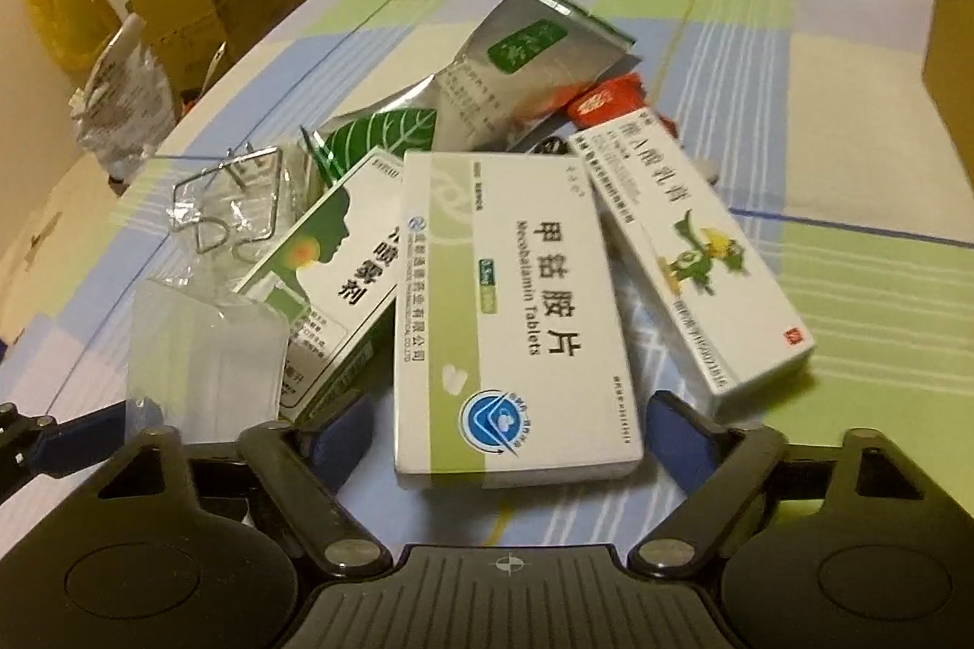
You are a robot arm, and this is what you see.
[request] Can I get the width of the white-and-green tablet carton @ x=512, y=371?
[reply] Around 7.0 cm.
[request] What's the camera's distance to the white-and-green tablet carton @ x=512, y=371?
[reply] Around 15.2 cm.
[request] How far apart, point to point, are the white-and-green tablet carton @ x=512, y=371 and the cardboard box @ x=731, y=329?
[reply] Around 6.9 cm.
